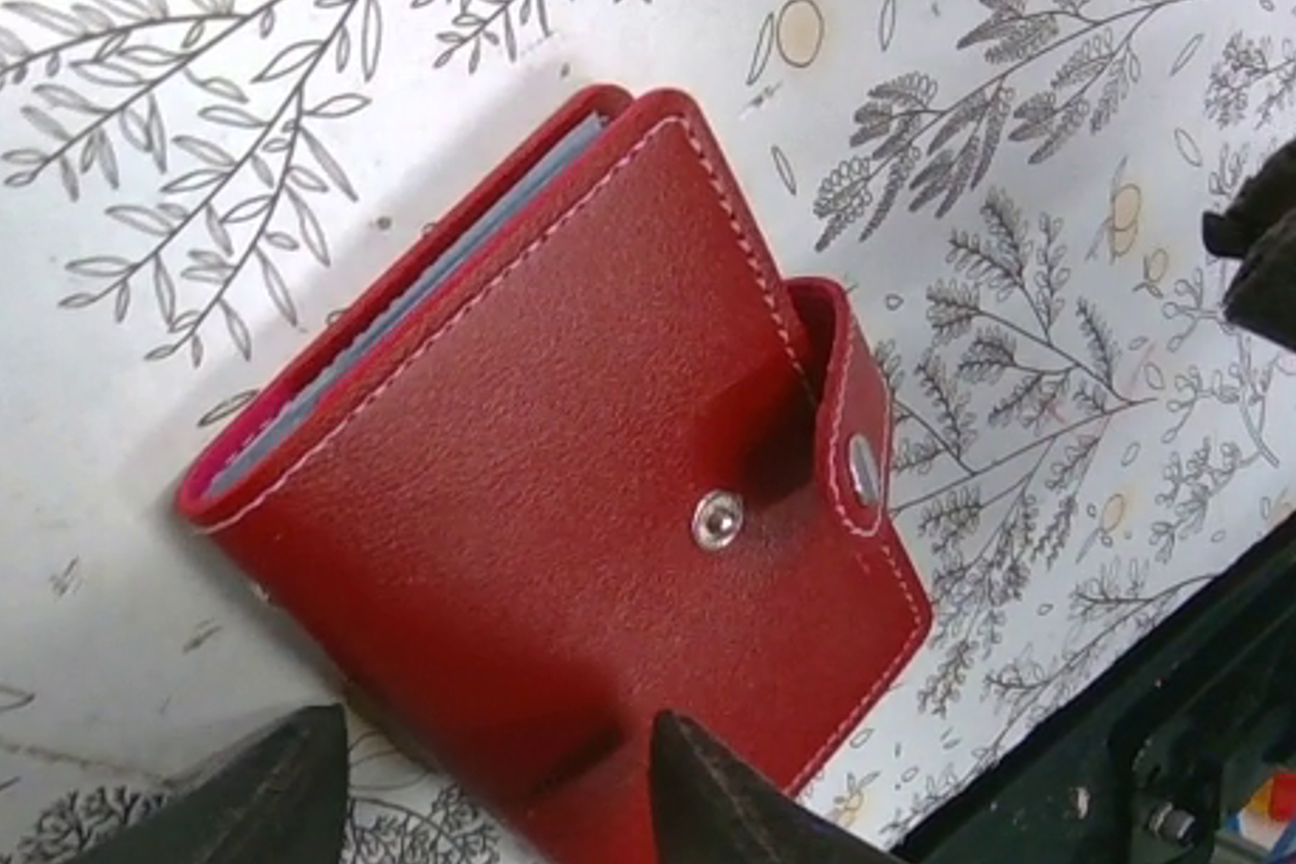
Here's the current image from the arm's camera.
To grasp the card holder at 563,492, what opening width is needed, in cm? Return JSON.

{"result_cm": 8.5}

I'd like the distance from the camera to the card holder at 563,492. Answer in cm. Return JSON.

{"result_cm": 13.8}

